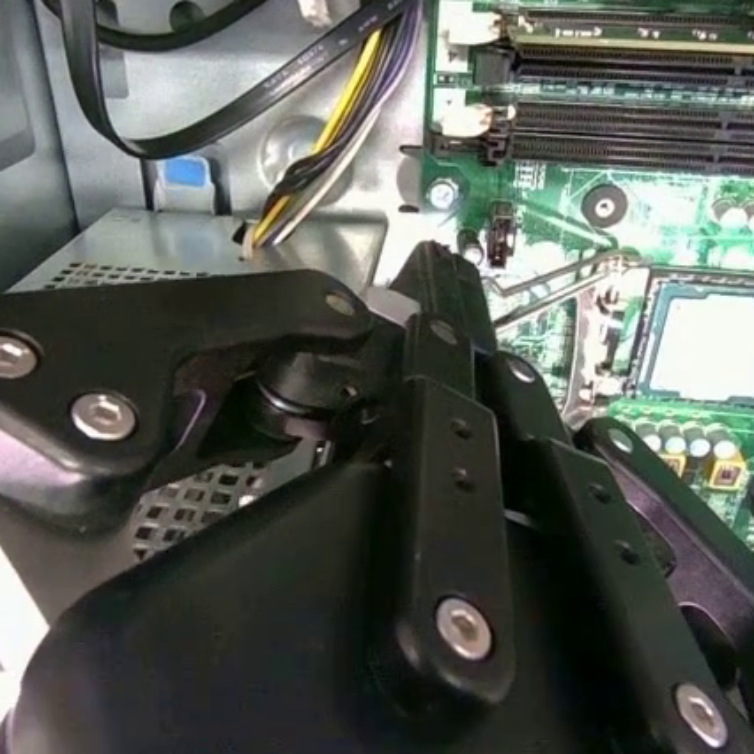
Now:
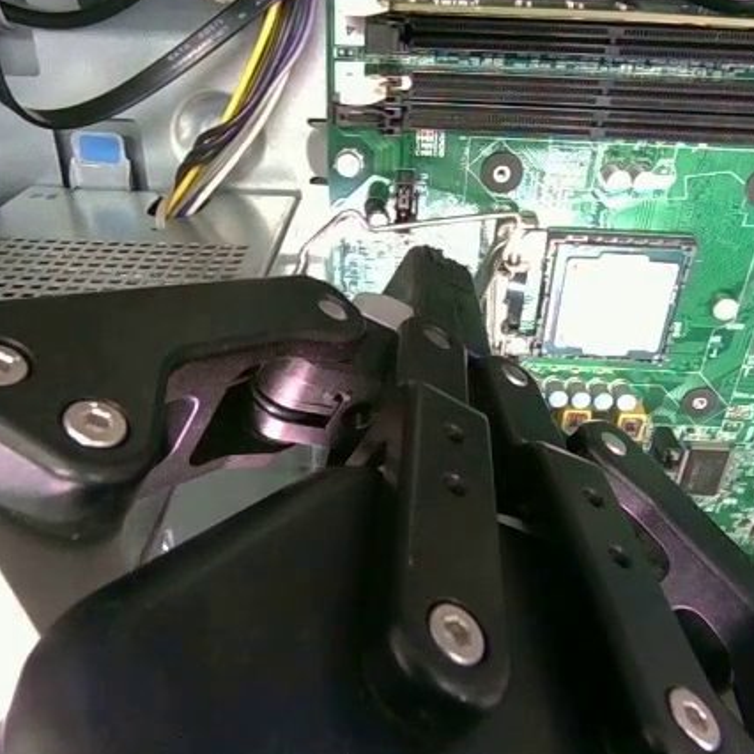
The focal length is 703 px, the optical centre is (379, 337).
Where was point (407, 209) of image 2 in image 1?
[503, 243]
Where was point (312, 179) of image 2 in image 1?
[401, 207]
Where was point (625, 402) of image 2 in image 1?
[723, 449]
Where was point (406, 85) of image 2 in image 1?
[510, 116]
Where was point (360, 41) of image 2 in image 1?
[462, 68]
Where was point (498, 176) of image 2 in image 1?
[600, 209]
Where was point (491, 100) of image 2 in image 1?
[599, 131]
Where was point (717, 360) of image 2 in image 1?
out of view
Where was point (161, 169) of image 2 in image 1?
[247, 193]
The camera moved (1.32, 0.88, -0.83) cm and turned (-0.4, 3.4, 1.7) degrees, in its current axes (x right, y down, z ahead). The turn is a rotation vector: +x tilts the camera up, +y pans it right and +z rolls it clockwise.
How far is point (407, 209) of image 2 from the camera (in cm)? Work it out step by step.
Match in image 1: (503, 243)
Lens distortion: small
With the camera's turn undone = (503, 243) rotated by (0.4, -3.4, -1.7) degrees = (458, 236)
Shift in x = 458 - 407 = 51 px
Pixels from centre = 458 - 379 = 79 px
Depth = (focal length * move right - pixels from centre * move ahead) / shift = (703 * 1.32 - 79 * (-0.83)) / 51 = (927.96 - (-65.57)) / 51 = 993.53 / 51 = 19.5 cm
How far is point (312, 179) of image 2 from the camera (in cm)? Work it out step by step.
Match in image 1: (401, 207)
Lens distortion: small
With the camera's turn undone = (401, 207) rotated by (0.4, -3.4, -1.7) degrees = (355, 202)
Shift in x = 355 - 312 = 43 px
Pixels from centre = 355 - 379 = -24 px
Depth = (focal length * move right - pixels from centre * move ahead) / shift = (703 * 1.32 - (-24) * (-0.83)) / 43 = (927.96 - 19.92) / 43 = 908.04 / 43 = 21.1 cm
